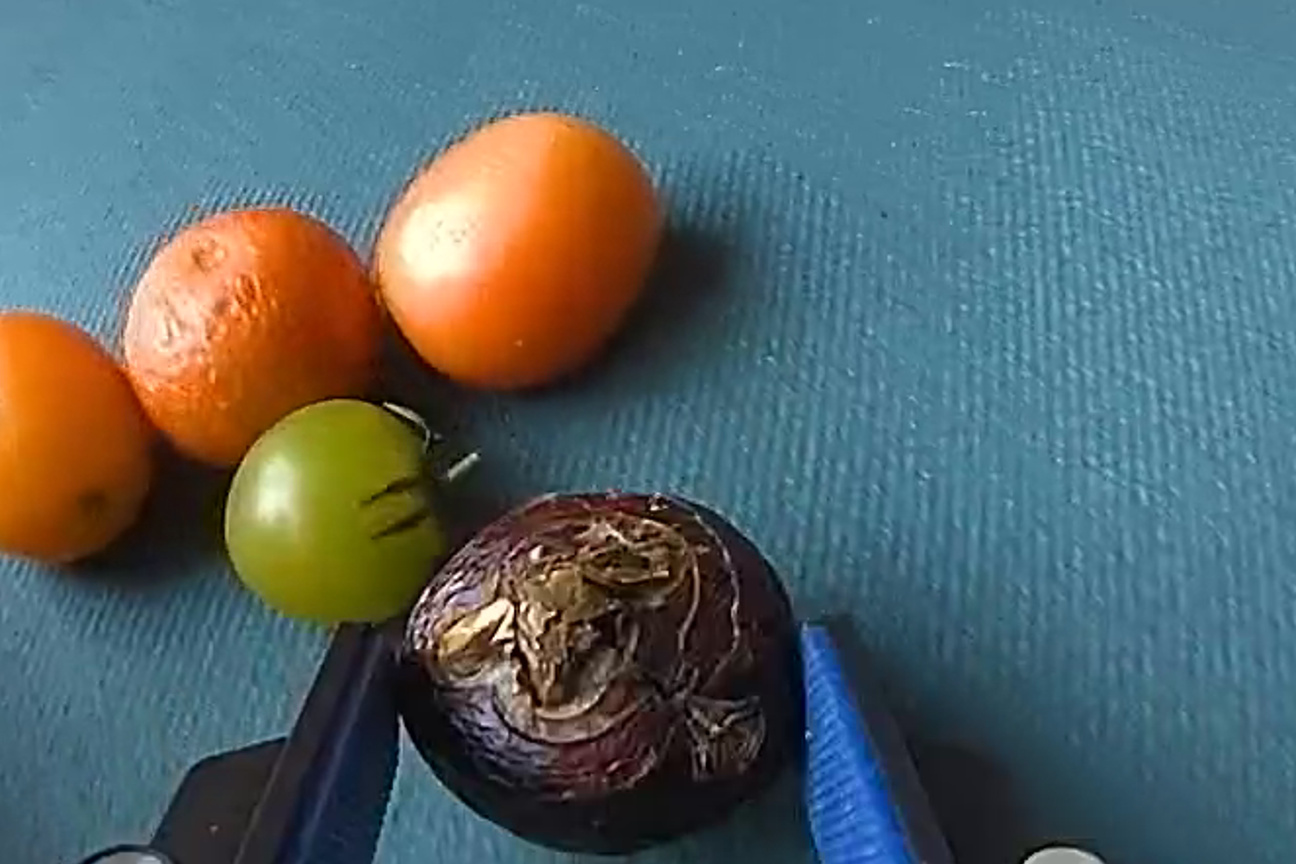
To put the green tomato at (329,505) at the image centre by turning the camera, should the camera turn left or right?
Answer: left
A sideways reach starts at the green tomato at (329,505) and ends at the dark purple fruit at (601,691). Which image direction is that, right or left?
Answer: right
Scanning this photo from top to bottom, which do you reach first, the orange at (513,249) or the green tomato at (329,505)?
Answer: the orange
